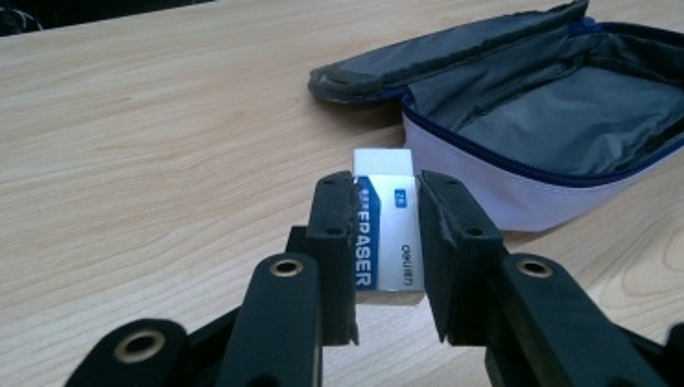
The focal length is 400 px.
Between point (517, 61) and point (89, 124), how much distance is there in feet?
1.01

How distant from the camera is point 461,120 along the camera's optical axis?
0.26m

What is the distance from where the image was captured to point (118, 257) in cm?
20.3

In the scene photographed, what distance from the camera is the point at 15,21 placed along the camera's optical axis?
1.40 m

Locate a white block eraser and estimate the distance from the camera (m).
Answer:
(384, 229), 0.106 m

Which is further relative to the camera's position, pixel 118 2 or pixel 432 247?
pixel 118 2

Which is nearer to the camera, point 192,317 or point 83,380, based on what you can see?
point 83,380

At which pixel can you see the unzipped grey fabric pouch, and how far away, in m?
(544,107), 0.274 m

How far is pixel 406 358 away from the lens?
16.5cm

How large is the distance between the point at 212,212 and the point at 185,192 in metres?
0.03

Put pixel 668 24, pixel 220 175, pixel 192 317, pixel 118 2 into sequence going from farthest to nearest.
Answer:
pixel 118 2 → pixel 668 24 → pixel 220 175 → pixel 192 317

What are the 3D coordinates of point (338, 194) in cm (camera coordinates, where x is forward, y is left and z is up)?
(9.4, 0.1, 0.0)

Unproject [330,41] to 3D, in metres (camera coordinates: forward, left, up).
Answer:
(0.374, 0.010, 0.144)

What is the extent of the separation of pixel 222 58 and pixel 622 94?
0.32 meters

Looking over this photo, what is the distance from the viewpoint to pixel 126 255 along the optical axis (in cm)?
20.4

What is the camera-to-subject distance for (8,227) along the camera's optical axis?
0.716 feet

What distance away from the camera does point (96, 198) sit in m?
0.23

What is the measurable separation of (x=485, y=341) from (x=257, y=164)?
19.5 centimetres

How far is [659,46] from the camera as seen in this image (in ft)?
0.91

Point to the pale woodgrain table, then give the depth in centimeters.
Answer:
(122, 146), 26.7 centimeters
